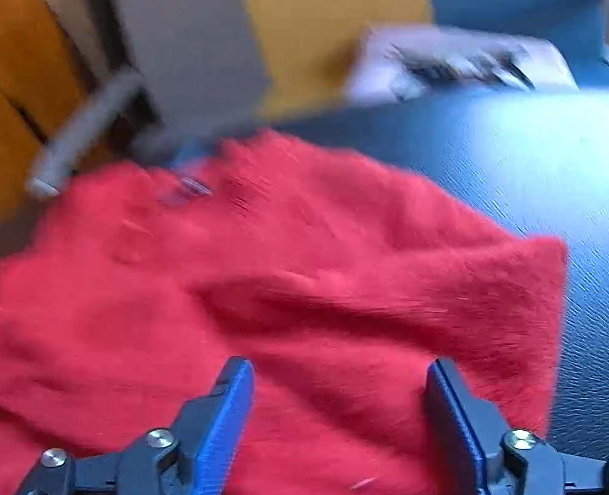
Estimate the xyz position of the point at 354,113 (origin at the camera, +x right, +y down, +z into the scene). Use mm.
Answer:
(39, -110, 294)

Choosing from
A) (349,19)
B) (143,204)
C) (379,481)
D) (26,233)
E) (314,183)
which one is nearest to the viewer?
(379,481)

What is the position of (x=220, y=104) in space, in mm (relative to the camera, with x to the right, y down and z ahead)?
(-219, -362, 900)

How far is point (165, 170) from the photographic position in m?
0.33

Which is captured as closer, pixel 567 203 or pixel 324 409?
pixel 324 409

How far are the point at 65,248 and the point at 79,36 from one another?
1319 mm

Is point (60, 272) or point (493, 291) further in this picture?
point (60, 272)

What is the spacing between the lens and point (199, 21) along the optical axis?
753 millimetres

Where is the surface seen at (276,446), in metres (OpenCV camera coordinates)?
(-0.010, 0.064, 0.111)

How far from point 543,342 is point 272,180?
0.601 feet

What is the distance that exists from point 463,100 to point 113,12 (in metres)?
1.05

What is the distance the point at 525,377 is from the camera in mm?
103

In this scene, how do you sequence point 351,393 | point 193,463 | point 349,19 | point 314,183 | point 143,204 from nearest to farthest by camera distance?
point 193,463, point 351,393, point 314,183, point 143,204, point 349,19

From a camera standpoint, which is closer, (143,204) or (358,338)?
(358,338)

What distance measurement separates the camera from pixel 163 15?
29.93 inches

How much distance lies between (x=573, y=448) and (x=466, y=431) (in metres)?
0.08

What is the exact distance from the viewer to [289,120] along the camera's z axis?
1.060 feet

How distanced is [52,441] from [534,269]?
0.787 feet

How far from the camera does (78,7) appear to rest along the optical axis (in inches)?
39.34

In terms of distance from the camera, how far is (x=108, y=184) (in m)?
0.33

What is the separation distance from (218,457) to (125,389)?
10.3 cm

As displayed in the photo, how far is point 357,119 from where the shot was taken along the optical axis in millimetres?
285

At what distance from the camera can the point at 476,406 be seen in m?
0.08
